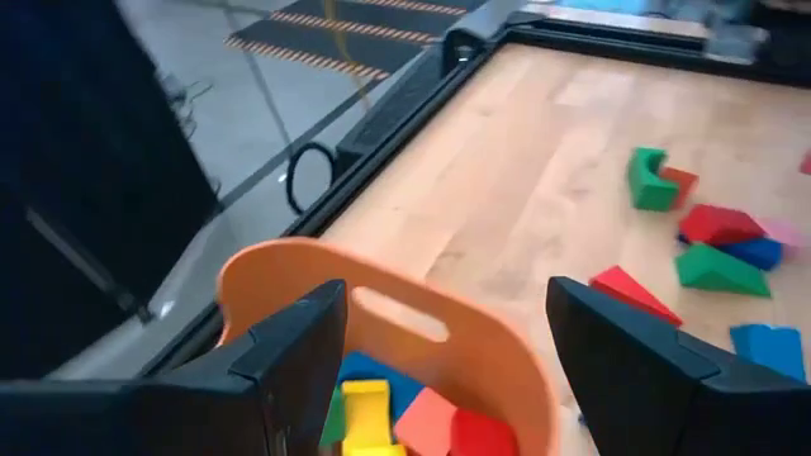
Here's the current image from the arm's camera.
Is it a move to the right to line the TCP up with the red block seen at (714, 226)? Yes
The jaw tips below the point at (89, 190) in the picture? Yes.
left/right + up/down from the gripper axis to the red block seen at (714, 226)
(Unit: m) To center the red block seen at (714, 226) on the tool axis, the gripper moves 0.237 meters to the right and 0.053 meters down.
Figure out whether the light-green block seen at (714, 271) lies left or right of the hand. Right!
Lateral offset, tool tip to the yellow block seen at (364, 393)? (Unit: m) It's 0.038 meters to the left.
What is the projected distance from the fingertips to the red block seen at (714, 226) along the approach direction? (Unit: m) Around 0.217 meters to go.
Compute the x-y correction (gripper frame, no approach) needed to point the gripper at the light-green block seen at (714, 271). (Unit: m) Shift 0.226 meters to the right and 0.081 meters down.
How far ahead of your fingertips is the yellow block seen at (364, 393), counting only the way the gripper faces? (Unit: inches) Looks like 4.3 inches.
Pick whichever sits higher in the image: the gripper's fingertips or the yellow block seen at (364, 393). In the image, the gripper's fingertips appear higher than the yellow block seen at (364, 393).
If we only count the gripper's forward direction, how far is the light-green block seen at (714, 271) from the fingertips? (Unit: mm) 191 millimeters from the fingertips.
